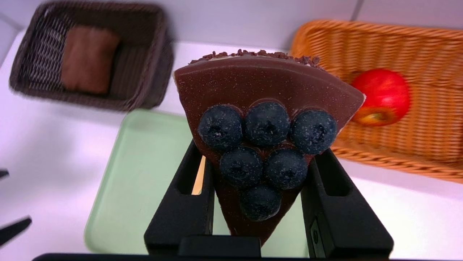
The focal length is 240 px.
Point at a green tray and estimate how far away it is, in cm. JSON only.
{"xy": [153, 140], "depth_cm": 45.2}
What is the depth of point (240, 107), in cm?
8.1
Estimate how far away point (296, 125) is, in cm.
7.9
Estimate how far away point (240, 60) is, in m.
0.075
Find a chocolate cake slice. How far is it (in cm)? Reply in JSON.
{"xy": [270, 108], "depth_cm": 7.5}
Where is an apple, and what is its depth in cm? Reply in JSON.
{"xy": [380, 82], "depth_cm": 30.2}
